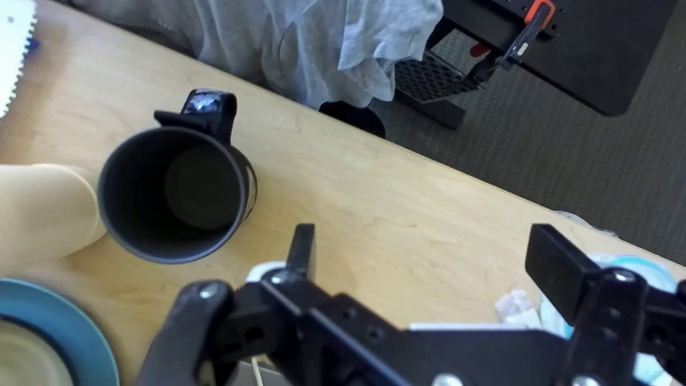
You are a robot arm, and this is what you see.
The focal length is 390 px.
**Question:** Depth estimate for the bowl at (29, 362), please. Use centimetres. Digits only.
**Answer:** 42.5

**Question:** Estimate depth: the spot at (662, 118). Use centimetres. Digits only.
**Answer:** 149.9

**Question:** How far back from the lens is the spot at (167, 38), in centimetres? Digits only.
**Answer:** 46.1

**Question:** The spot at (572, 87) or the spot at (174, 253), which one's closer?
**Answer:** spot at (174, 253)

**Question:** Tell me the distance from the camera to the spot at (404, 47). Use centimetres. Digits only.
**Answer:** 39.1

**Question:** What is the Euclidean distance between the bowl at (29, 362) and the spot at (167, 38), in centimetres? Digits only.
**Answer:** 38.9

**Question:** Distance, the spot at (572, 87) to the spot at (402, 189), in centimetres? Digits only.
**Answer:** 30.0

